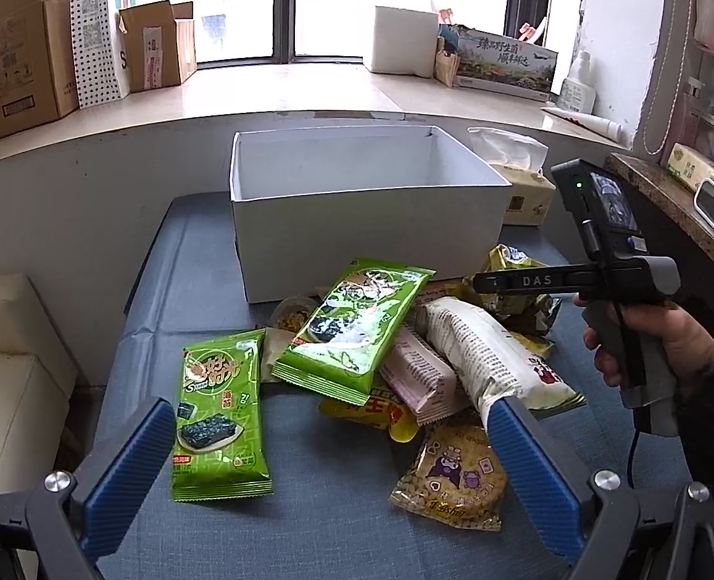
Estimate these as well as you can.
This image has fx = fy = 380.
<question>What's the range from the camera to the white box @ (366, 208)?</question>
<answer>34.7 cm</answer>
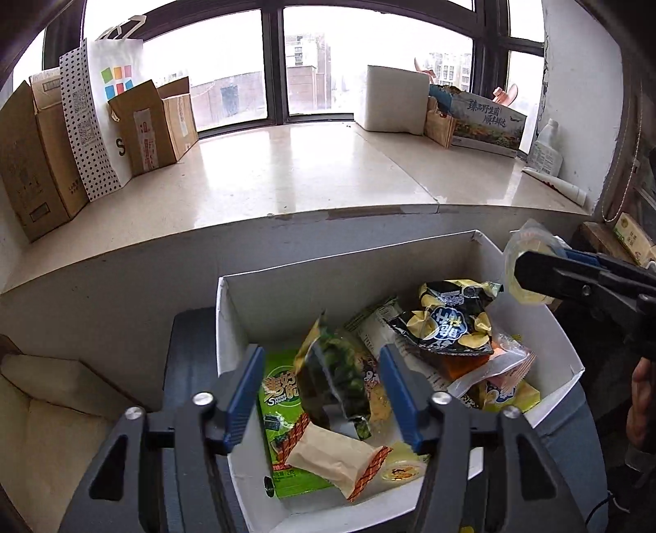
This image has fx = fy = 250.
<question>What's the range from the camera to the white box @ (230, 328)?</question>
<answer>20.2 cm</answer>
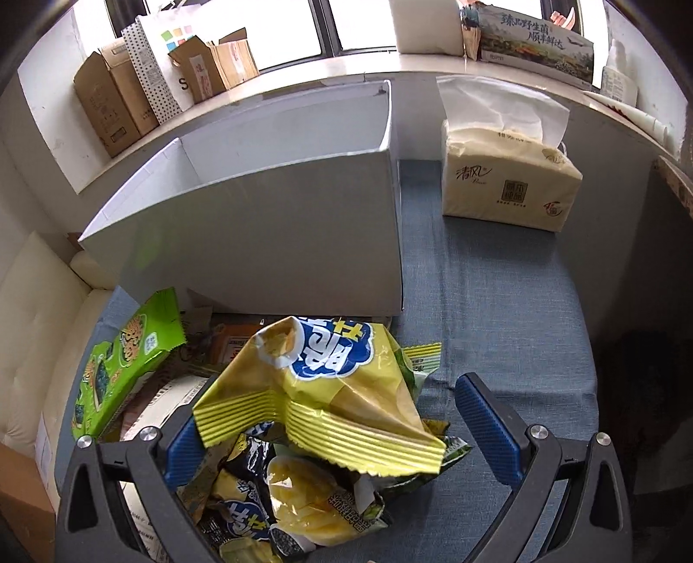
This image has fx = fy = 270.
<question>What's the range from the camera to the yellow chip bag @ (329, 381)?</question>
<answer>8.5 cm</answer>
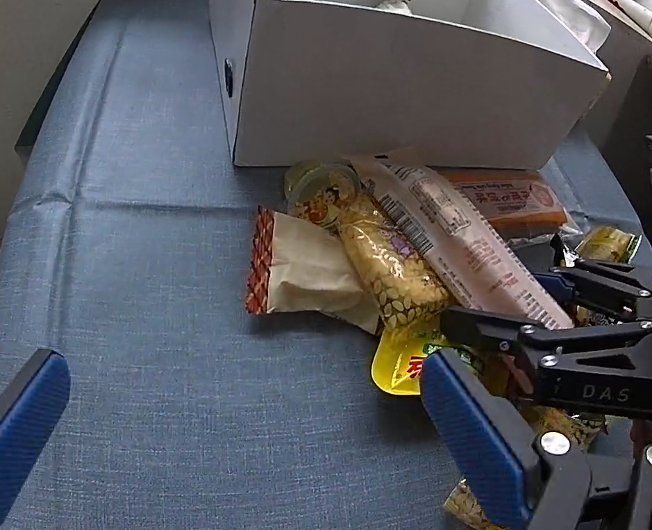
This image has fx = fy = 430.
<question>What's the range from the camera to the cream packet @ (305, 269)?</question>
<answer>22.0 cm</answer>
